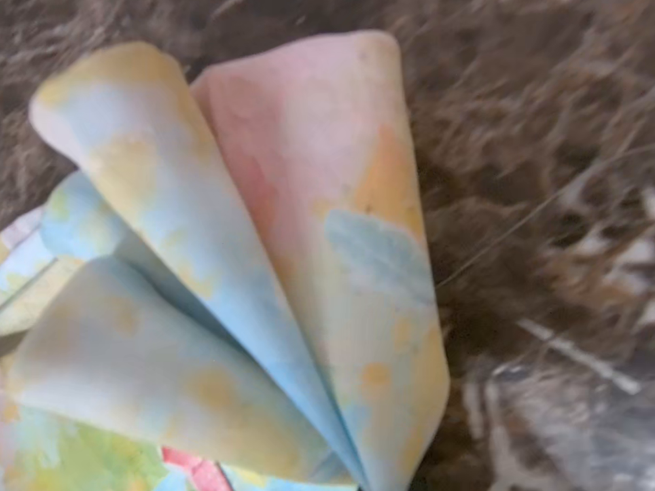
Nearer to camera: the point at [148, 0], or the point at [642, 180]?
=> It looks like the point at [642, 180] is nearer.
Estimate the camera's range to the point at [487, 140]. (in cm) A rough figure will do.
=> Its depth is about 10cm.
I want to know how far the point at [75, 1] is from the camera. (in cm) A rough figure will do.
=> Depth: 15cm.
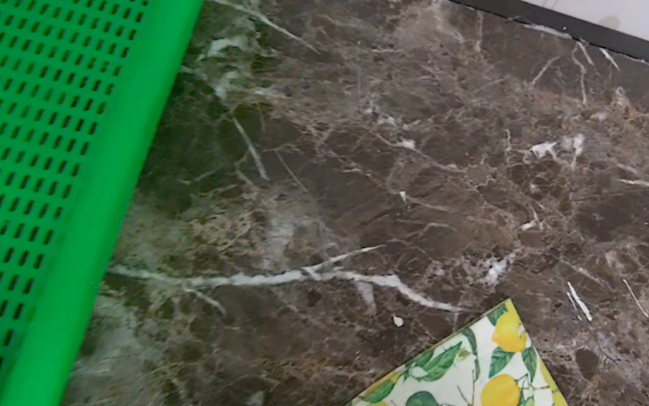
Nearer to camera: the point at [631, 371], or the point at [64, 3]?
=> It looks like the point at [631, 371] is nearer.
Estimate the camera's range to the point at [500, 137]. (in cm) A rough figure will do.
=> Its depth is about 32cm.
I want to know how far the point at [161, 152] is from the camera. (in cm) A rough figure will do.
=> Depth: 31cm.
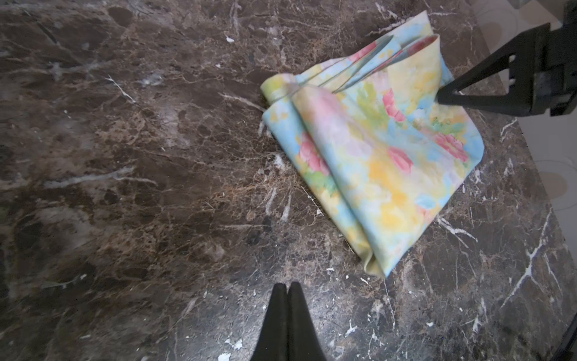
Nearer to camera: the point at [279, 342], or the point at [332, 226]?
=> It looks like the point at [279, 342] is nearer.
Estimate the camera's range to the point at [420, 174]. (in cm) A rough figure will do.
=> Its depth is about 21cm.
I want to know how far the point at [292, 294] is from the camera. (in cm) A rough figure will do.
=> Depth: 8cm.
